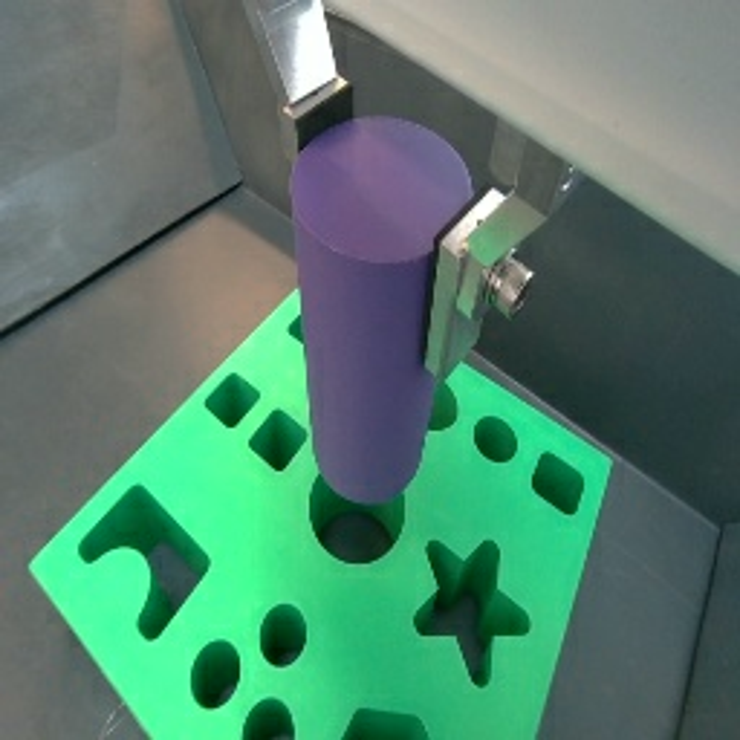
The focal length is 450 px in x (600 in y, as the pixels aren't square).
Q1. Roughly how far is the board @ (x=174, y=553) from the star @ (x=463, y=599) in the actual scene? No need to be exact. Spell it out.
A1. eighteen centimetres

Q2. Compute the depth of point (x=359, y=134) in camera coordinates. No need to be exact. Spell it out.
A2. thirteen centimetres

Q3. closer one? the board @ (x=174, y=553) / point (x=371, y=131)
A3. point (x=371, y=131)

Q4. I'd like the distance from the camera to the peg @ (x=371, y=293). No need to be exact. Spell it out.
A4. eleven centimetres

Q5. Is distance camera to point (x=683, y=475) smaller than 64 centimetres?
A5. yes

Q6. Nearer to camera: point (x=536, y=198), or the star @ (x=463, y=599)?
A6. point (x=536, y=198)

